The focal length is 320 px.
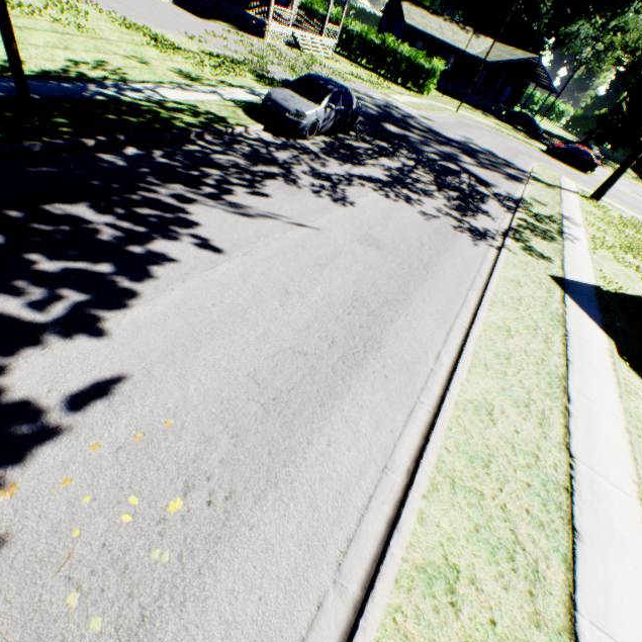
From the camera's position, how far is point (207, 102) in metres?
10.9

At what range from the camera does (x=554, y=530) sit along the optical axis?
4.18 metres

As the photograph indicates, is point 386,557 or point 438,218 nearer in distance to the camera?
point 386,557

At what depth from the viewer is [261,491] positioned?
350cm

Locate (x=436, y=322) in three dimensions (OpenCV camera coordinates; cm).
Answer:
(239, 2, 670)

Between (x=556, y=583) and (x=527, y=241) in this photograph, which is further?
(x=527, y=241)

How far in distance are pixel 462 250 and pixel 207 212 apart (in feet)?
23.5

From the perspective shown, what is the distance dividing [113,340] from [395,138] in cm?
1688

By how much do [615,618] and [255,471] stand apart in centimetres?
443

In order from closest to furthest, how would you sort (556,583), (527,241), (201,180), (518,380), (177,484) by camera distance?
(177,484) → (556,583) → (518,380) → (201,180) → (527,241)

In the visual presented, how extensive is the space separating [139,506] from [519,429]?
17.6ft

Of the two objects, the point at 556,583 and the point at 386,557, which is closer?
the point at 386,557

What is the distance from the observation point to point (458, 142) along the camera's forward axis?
21.4 metres

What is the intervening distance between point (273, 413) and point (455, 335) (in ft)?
13.9

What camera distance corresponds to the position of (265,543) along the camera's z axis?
10.5 ft

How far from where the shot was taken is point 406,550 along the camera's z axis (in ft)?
11.3

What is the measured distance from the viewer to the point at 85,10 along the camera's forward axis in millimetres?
14034

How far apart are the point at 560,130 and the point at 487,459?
91593 millimetres

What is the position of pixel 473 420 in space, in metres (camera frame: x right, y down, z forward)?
(2.38, 1.54, 5.02)

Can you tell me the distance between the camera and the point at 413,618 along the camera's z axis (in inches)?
121

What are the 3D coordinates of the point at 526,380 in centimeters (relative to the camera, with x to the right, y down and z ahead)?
(389, 113, 613)

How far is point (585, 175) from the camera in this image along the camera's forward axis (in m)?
31.1

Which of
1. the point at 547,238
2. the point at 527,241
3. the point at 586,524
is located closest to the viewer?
the point at 586,524
